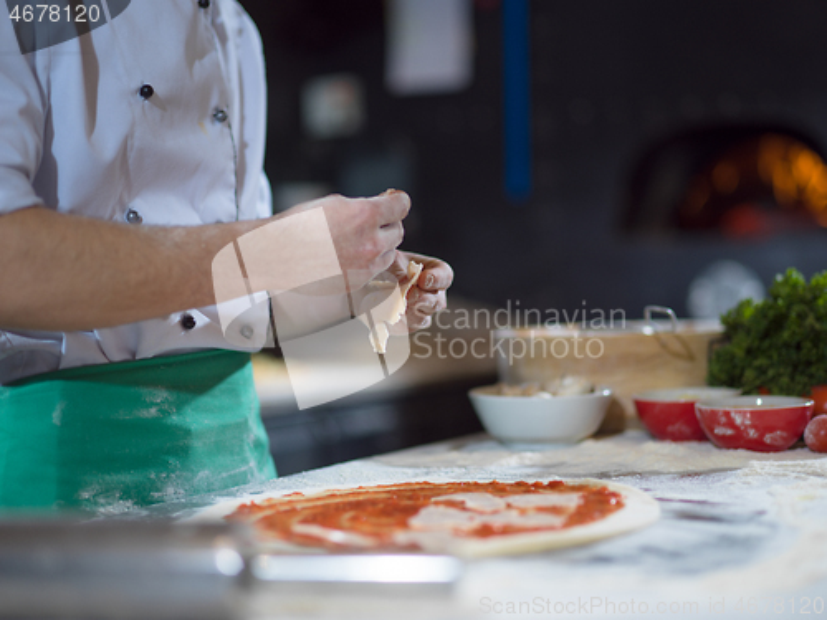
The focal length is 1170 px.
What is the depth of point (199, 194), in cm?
113.0
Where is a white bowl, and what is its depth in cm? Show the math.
Location: (540, 415)
Edge pixels: (477, 414), (604, 417)
Apparent size = √((604 − 477)² + (417 − 414)²) = 127 px
True size ≈ 13.3 cm
Depth = focal length × true size ÷ apparent size = 1170 × 13.3 ÷ 127 = 122.5 cm
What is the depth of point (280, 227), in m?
0.987
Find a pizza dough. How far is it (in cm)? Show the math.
Location: (447, 516)
Edge pixels: (205, 519), (659, 513)
Apparent size = √((659 − 205)² + (519 − 513)²) = 454 px
True size ≈ 34.8 cm
Depth = focal length × true size ÷ apparent size = 1170 × 34.8 ÷ 454 = 89.7 cm
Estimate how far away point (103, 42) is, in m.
1.060
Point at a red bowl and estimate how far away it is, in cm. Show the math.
Location: (755, 422)
Edge pixels: (700, 422), (809, 420)
Apparent size = √((809 − 700)² + (422 − 420)²) = 109 px
True size ≈ 10.7 cm
Depth = focal length × true size ÷ apparent size = 1170 × 10.7 ÷ 109 = 114.9 cm
